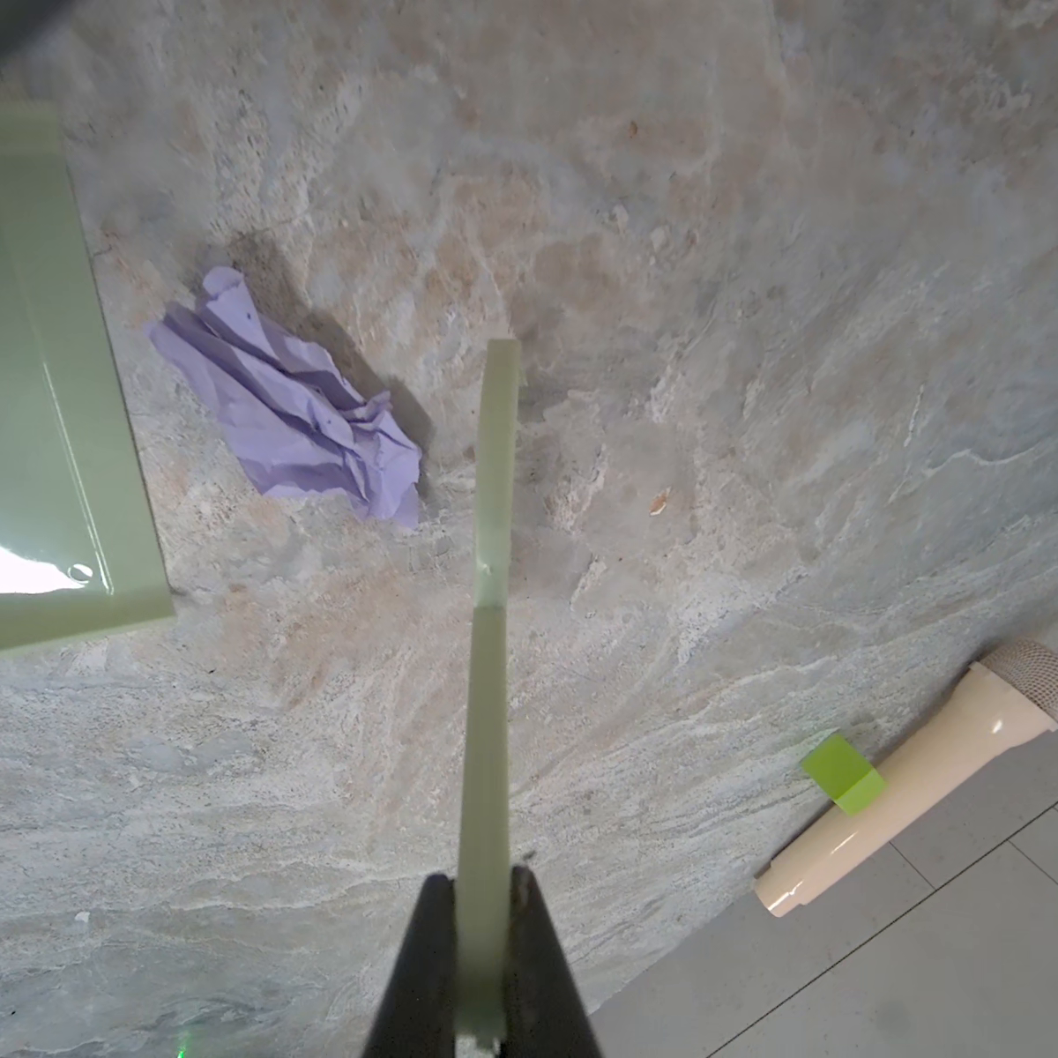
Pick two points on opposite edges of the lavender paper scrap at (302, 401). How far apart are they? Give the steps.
Real size ~ 4.4 cm
Edges: (245, 473), (334, 363)
Apparent size = sqrt((334 - 245)**2 + (473 - 363)**2) = 141 px
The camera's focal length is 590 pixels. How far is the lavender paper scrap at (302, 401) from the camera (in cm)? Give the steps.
Distance = focal length * real size / apparent size = 590 * 4.4 / 141 = 18.4 cm
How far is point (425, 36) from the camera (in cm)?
15.3
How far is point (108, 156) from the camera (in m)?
0.146
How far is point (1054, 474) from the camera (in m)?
0.315
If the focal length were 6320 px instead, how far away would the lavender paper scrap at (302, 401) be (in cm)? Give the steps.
Distance = focal length * real size / apparent size = 6320 * 4.4 / 141 = 197.2 cm
